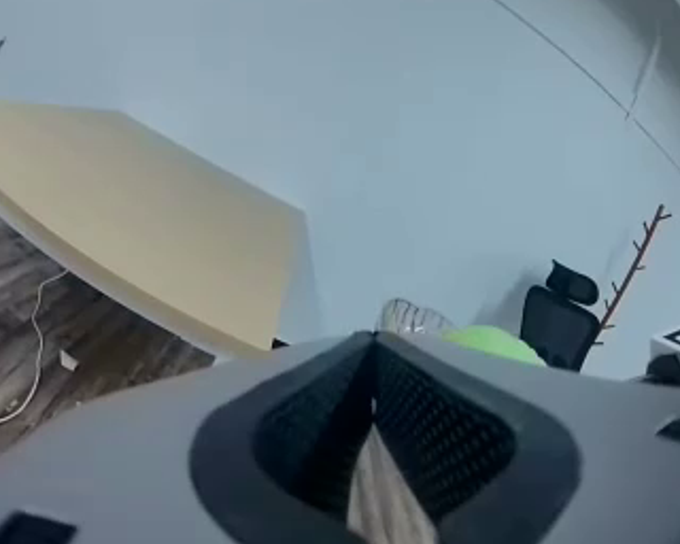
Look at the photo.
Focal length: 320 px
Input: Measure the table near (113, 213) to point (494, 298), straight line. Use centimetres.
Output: 171.6 cm
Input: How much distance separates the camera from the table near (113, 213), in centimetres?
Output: 58.8 cm
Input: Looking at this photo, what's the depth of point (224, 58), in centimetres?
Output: 111.4 cm
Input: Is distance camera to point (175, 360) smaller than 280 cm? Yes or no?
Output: yes
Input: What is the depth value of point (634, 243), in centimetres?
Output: 155.9 cm
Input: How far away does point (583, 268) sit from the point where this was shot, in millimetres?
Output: 1659 mm
